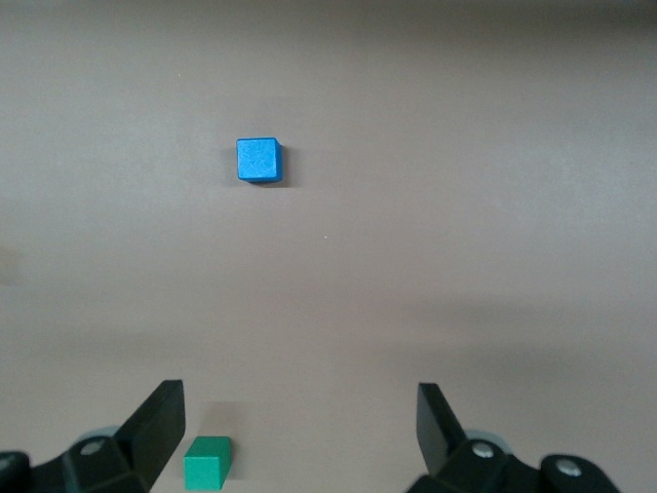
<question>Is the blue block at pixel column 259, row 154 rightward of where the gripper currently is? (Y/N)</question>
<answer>N.</answer>
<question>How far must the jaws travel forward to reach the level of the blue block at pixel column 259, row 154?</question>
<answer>34.1 centimeters.</answer>
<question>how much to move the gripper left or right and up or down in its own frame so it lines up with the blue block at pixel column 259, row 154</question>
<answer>Left by 7.4 centimeters, up by 13.6 centimeters.</answer>
